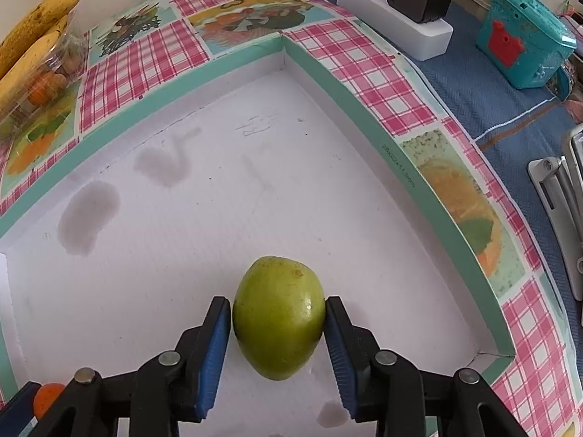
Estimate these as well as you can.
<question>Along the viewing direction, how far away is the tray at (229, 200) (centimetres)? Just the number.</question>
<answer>15.9</answer>
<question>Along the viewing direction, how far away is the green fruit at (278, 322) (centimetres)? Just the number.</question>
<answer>10.0</answer>
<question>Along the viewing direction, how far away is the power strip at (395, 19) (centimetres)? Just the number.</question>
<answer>17.6</answer>
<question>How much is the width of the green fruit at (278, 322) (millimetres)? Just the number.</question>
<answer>36</answer>
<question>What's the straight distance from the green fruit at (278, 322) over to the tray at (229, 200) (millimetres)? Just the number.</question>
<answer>82</answer>
